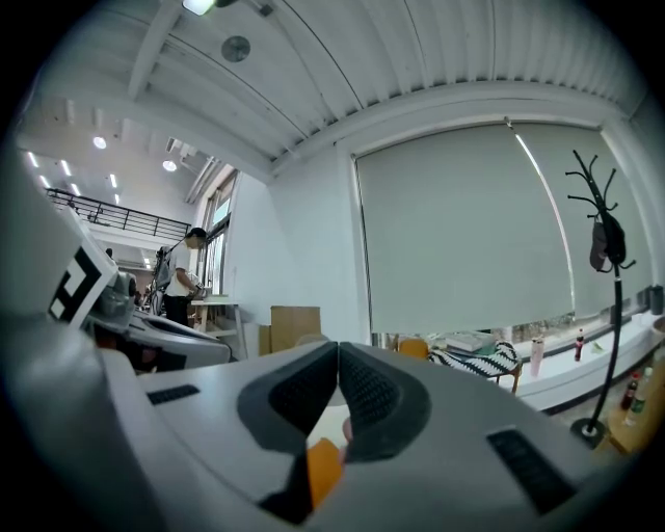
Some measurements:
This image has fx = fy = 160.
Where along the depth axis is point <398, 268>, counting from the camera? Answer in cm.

122.4

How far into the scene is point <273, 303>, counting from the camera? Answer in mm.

1637

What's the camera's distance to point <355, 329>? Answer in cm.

111.6

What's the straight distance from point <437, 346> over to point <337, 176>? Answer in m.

1.624

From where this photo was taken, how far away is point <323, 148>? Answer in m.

1.561

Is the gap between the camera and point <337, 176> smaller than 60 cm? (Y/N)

N

